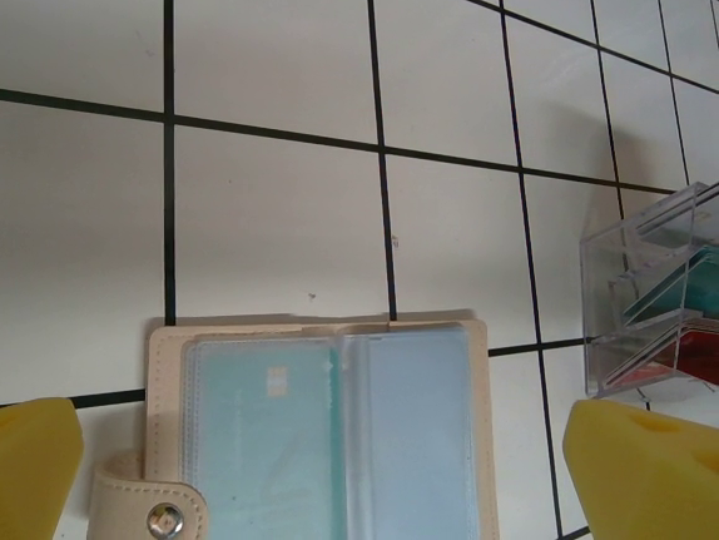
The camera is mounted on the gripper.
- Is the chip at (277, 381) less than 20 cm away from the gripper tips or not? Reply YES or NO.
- YES
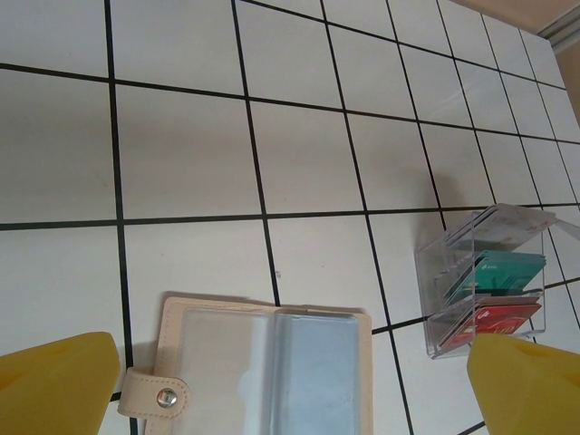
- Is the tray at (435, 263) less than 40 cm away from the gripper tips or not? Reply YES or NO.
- YES
